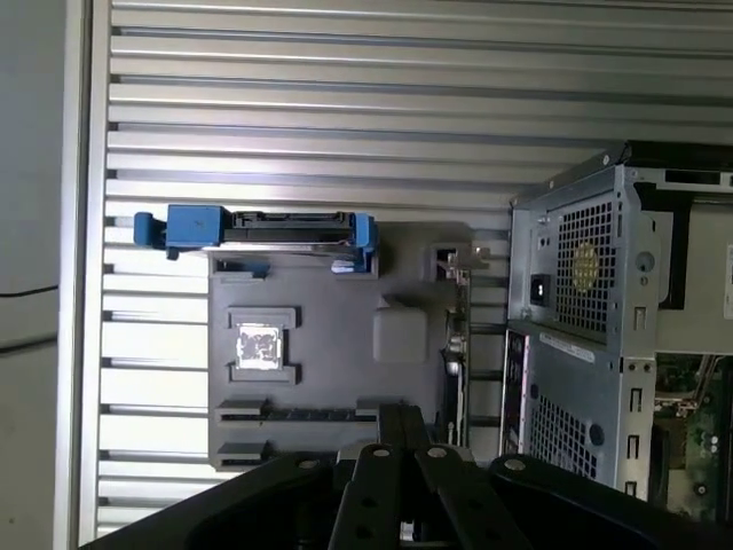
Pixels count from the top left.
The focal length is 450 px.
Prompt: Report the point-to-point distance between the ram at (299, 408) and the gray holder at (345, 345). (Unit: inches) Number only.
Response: 2.5

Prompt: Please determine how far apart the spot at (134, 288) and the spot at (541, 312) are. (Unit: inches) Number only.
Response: 13.0

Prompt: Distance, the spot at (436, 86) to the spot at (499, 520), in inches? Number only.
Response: 14.2

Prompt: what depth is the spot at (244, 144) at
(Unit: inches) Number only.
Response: 14.9

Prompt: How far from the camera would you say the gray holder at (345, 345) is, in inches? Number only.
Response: 14.6

